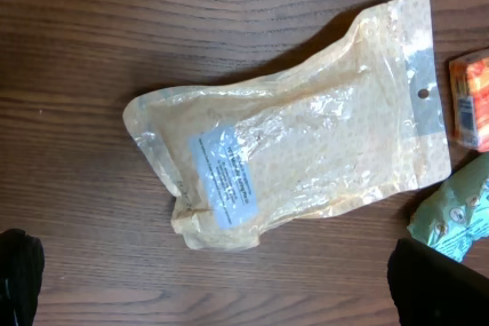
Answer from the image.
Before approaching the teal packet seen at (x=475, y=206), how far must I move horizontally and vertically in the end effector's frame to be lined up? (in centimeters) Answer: right 21.3 / down 11.9
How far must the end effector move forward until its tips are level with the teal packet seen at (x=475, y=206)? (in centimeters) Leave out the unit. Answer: 16.5
